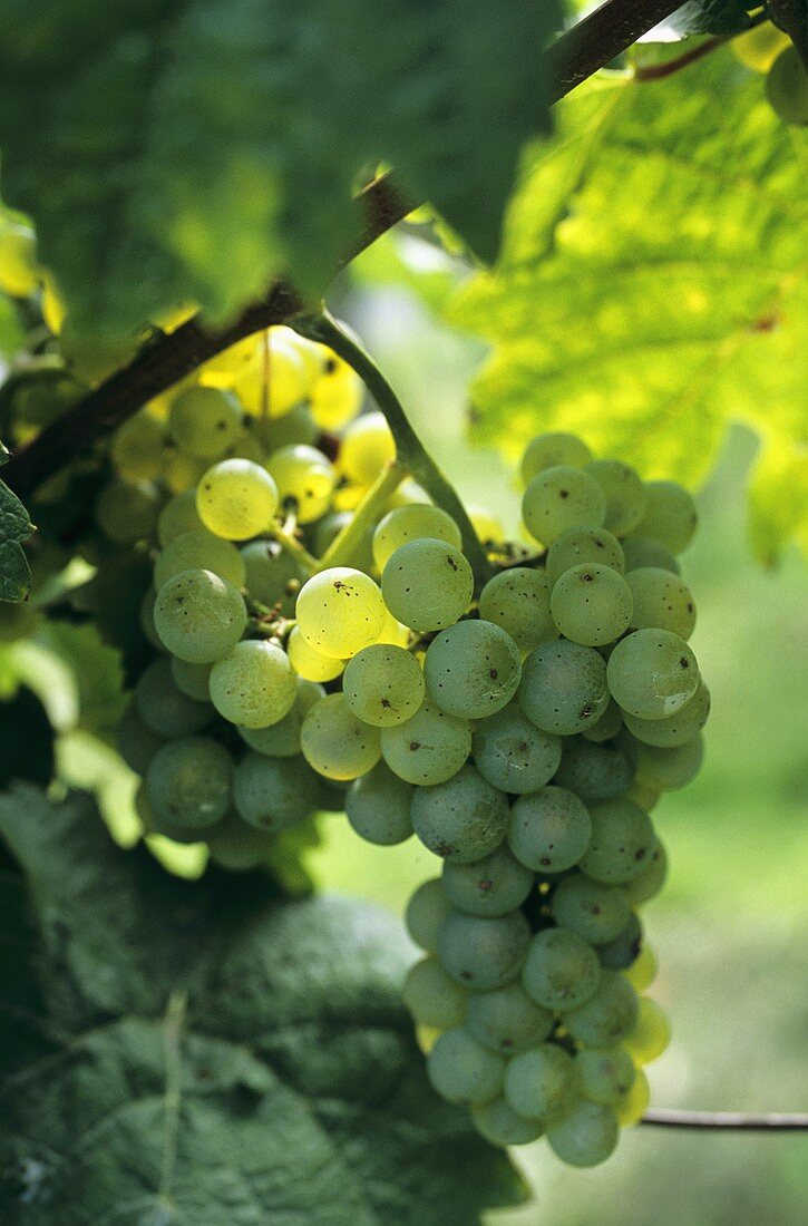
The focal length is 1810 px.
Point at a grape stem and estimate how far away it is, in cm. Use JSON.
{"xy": [400, 433], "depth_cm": 27.7}
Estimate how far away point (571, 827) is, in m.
0.263
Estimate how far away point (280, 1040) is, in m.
0.346
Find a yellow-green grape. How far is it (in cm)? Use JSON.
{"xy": [340, 612], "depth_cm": 25.9}
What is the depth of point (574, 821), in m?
0.263
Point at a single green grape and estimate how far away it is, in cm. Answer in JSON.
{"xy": [198, 615], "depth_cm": 26.3}
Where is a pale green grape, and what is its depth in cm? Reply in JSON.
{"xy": [473, 670], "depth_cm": 25.2}
